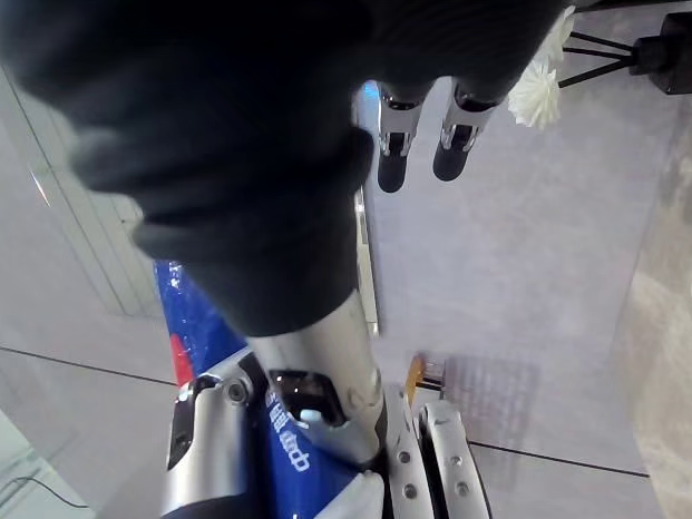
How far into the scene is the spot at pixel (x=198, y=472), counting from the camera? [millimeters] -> 93 mm from the camera.
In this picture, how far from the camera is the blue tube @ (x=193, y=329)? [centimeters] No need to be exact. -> It's roughly 15 cm from the lens.
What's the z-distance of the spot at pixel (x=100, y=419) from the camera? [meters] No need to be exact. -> 0.90 m, roughly.
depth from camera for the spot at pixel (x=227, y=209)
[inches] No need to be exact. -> Estimated at 2 in.
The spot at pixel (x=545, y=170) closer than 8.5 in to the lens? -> No.
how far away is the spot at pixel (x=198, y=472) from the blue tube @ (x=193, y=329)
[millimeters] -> Just about 73 mm.
